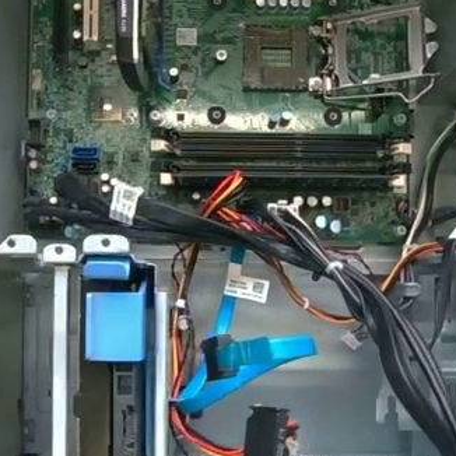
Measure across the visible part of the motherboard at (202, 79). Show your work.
True size: about 24.5 cm
Opposite edges: (29, 74), (422, 87)
Size in pixels = sqrt((422 - 29)^2 + (87 - 74)^2) = 393 px
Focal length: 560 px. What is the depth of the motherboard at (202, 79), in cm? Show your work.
Depth = focal length * true size / size in pixels = 560 * 24.5 / 393 = 34.9 cm
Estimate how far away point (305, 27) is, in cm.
35.6
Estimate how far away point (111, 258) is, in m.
0.21
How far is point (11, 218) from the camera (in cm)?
32.4
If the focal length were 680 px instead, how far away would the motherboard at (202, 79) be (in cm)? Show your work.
Depth = focal length * true size / size in pixels = 680 * 24.5 / 393 = 42.4 cm
